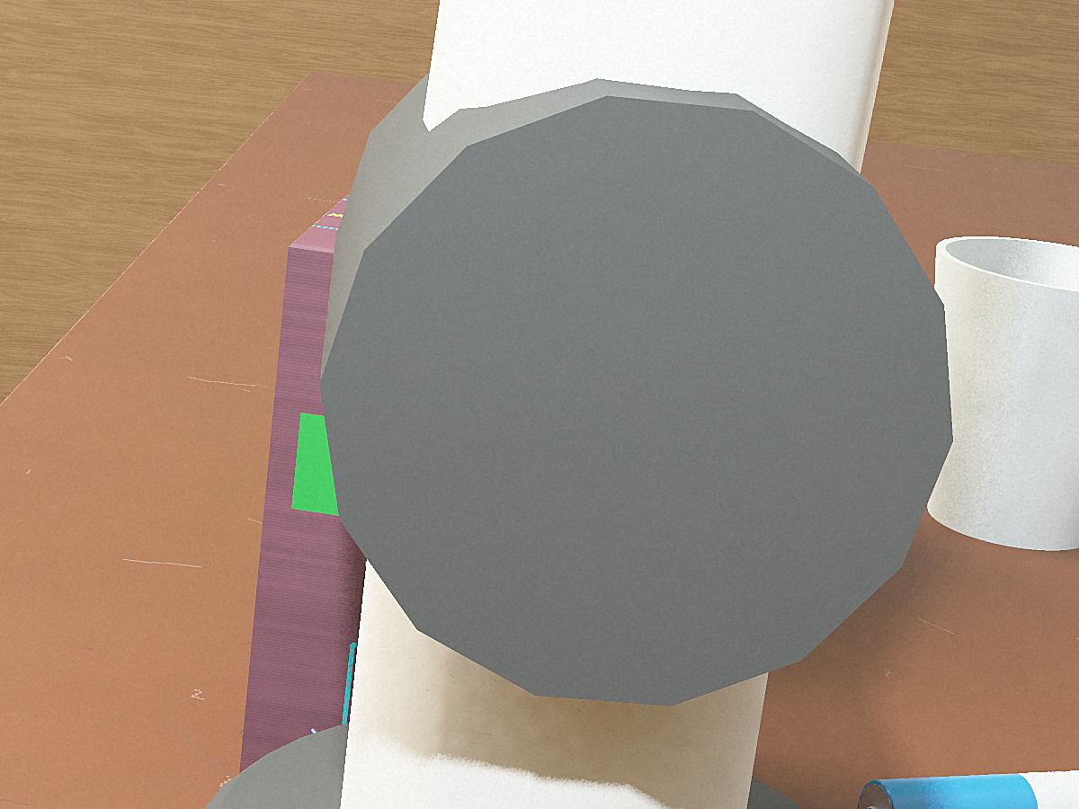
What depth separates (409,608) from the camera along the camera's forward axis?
362mm

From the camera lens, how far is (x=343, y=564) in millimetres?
504

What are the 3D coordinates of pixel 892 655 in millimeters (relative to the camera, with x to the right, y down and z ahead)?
(100, 71, 650)

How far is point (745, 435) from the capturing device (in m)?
0.357

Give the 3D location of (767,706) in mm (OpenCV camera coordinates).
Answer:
(60, 80, 603)

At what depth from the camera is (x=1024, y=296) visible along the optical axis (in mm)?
728

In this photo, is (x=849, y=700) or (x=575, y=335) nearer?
(x=575, y=335)

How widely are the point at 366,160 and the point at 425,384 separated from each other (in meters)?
0.087

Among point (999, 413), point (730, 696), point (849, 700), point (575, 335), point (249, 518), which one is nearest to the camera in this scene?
point (575, 335)

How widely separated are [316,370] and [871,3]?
17.0 cm

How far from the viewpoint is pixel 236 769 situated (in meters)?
0.529

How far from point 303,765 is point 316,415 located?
0.081 metres

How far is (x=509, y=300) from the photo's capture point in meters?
0.349

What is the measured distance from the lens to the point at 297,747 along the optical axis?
1.516ft

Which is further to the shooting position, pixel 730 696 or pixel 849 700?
pixel 849 700

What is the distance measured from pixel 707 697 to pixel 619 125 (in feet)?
0.350

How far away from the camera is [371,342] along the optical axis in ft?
1.145

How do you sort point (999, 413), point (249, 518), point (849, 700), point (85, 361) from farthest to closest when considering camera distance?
point (85, 361) → point (999, 413) → point (249, 518) → point (849, 700)

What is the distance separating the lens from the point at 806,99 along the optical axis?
365 mm

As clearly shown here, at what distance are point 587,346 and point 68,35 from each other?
305.6 cm

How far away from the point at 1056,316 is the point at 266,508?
1.052 feet

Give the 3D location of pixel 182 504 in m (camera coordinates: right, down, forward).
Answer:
(-0.109, 0.031, 0.700)
